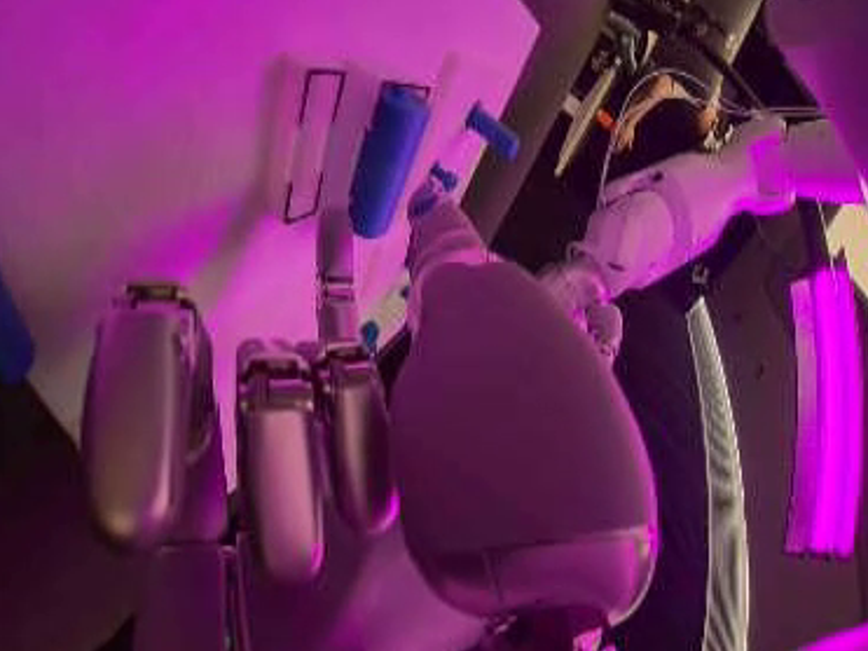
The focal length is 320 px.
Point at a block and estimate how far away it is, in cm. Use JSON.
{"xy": [384, 158], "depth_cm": 13.8}
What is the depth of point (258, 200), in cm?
12.7
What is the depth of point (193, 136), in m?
0.087
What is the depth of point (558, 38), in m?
0.313
